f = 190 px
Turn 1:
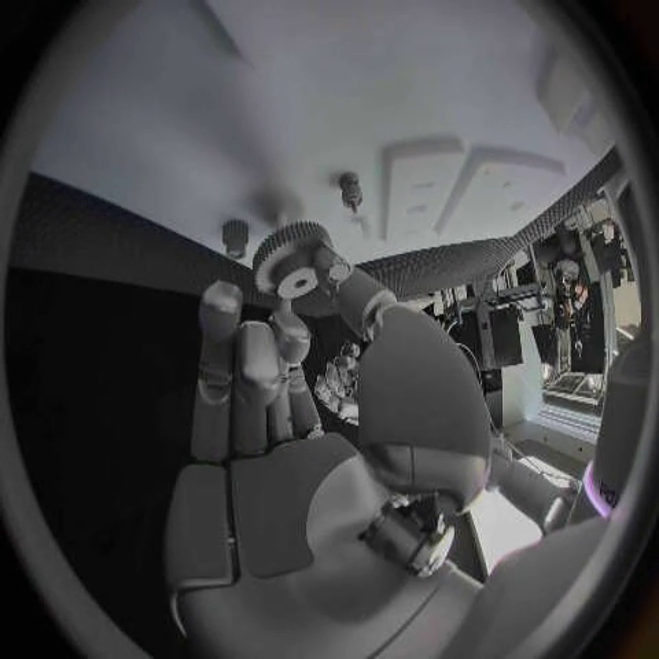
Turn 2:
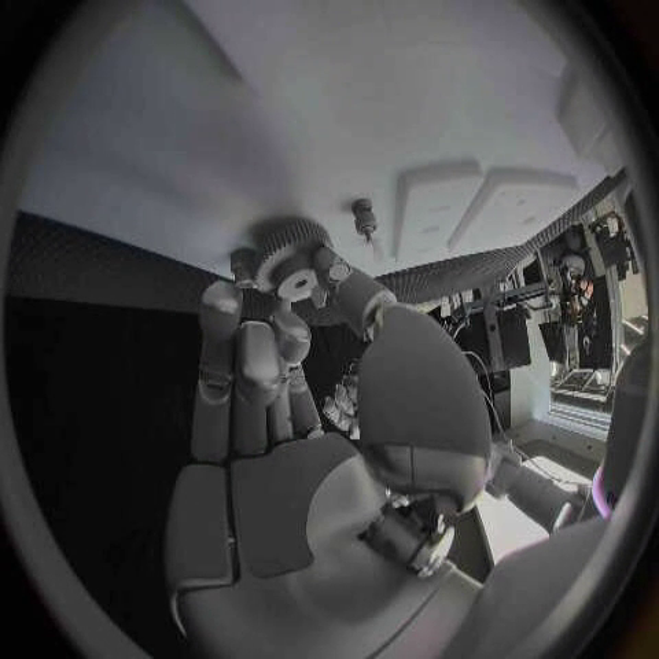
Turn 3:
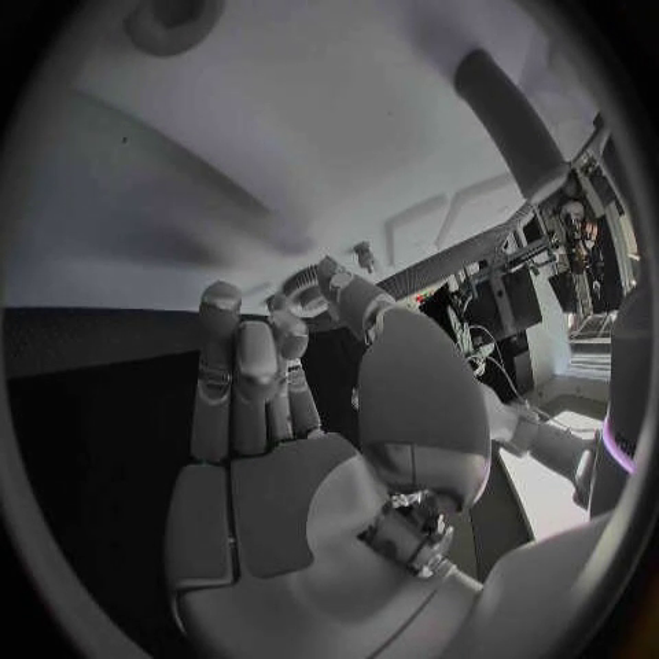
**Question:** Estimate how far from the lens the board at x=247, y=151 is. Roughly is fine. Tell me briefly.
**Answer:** Its depth is about 42 mm.

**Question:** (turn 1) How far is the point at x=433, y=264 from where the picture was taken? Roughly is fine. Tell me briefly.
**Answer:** About 301 mm.

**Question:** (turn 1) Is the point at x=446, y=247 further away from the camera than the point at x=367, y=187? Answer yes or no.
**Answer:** Yes.

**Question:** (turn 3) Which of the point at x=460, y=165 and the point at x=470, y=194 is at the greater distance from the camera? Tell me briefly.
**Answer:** The point at x=470, y=194 is more distant.

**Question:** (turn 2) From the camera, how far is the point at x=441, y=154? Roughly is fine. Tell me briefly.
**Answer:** Around 67 mm.

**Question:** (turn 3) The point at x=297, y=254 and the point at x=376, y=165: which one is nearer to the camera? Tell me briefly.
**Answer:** That would be the point at x=376, y=165.

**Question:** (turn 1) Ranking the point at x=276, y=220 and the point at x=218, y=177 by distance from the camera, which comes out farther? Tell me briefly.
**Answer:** The point at x=276, y=220 is deeper.

